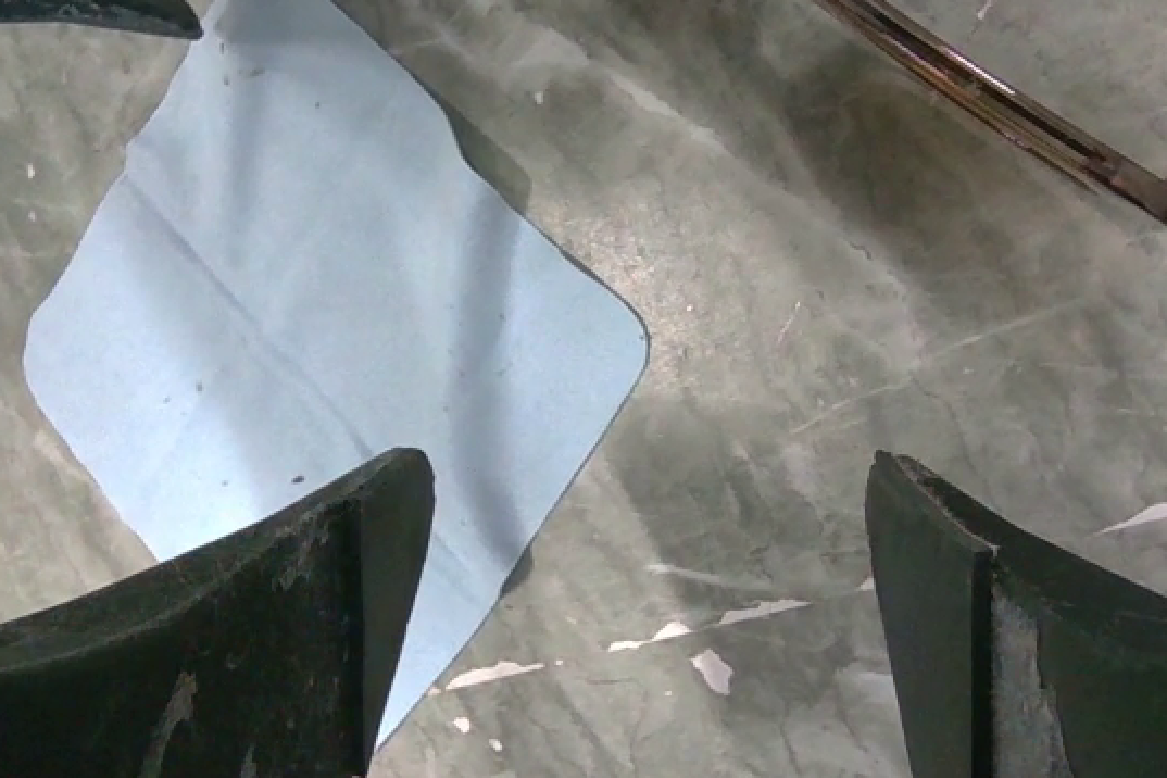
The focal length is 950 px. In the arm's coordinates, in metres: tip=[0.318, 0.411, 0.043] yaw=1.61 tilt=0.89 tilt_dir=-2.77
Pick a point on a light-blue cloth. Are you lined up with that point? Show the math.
Light-blue cloth: at (311, 311)
Where the gripper would land if it went straight down: (711, 450)
Error right in the picture: about -0.092 m
Error up in the picture: about 0.026 m
Picture right, in the arm's axes = (cos(yaw), sin(yaw)) = (cos(1.61), sin(1.61)) = (-0.039, 0.999)
Picture up, in the arm's axes = (-sin(yaw), cos(yaw)) = (-0.999, -0.039)
Move = error right * picture right + error up * picture up = -0.092 * (-0.039, 0.999) + 0.026 * (-0.999, -0.039) = (-0.022, -0.093) m
Target = tip + move = (0.318, 0.411) + (-0.022, -0.093) = (0.296, 0.318) m
Length of the move = sqrt((-0.022)^2 + (-0.093)^2) = 0.096 m
Lined up (within 0.02 m)? 0.096 >= 0.02, so no
